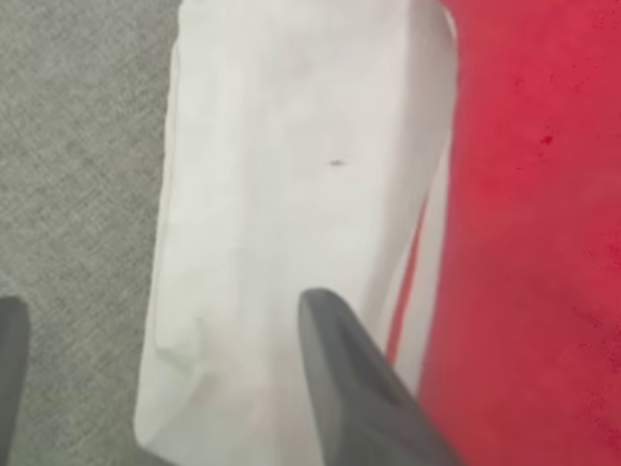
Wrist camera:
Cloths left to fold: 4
> In three-dimensional space, how far apart are the surface at [226, 107] and the surface at [541, 47] in meters? Answer in JSON.
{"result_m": 0.063}
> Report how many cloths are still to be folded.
4 cloths
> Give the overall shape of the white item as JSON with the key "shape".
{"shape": "roughly rectangular"}
> Range to the surface at [221, 389] in meters? Answer in JSON.
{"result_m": 0.124}
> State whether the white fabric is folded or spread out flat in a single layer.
Folded
> What's the range from the camera to the surface at [434, 118] in meters? Answer in JSON.
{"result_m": 0.149}
> Along the viewing direction, how far away is the spot at [289, 161] in meters? Answer in JSON.
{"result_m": 0.147}
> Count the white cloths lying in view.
There is one white cloth.
